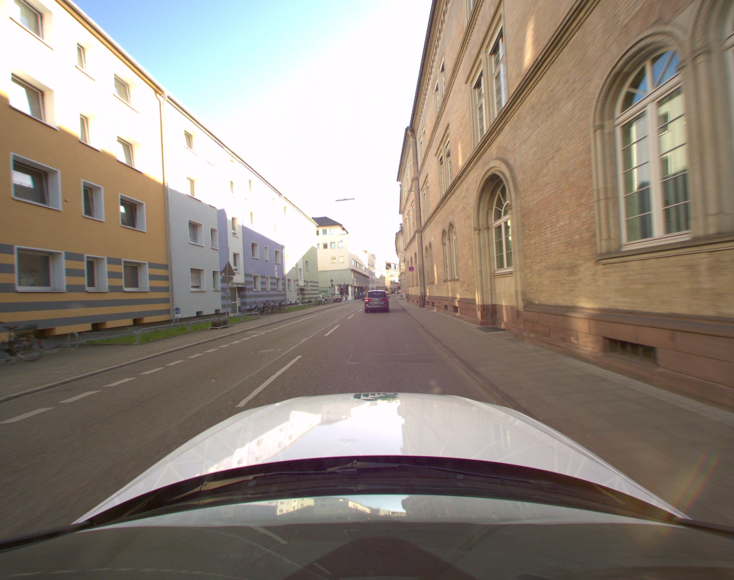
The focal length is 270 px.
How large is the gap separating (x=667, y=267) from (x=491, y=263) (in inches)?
246

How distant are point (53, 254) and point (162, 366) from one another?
723cm

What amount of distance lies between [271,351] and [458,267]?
28.5 feet

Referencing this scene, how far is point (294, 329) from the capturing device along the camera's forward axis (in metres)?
12.0

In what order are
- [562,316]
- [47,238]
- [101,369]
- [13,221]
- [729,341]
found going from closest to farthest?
[729,341] → [562,316] → [101,369] → [13,221] → [47,238]

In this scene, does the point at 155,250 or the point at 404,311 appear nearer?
the point at 155,250

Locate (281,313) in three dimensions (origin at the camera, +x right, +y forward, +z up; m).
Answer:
(-7.64, 23.04, -2.08)

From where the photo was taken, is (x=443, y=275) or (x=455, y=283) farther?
(x=443, y=275)

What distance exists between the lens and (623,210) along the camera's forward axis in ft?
14.2

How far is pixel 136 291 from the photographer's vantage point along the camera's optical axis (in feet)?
39.9

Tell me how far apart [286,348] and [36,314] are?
27.0 feet

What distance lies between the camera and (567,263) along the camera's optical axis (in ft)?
17.3

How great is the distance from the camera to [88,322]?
10109 mm

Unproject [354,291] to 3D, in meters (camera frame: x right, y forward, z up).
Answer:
(-4.00, 62.77, -0.73)

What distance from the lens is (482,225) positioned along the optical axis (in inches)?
366

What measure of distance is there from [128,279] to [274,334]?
7548mm

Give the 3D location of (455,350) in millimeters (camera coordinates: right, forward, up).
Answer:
(1943, 6432, -1431)

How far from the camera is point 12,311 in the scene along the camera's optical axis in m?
8.04

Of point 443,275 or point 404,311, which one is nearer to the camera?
point 443,275

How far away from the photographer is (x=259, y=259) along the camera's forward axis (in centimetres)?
2398

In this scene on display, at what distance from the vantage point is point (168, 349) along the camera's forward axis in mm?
8593

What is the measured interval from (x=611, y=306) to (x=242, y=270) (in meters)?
21.8

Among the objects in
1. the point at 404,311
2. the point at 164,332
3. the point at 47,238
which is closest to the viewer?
the point at 47,238
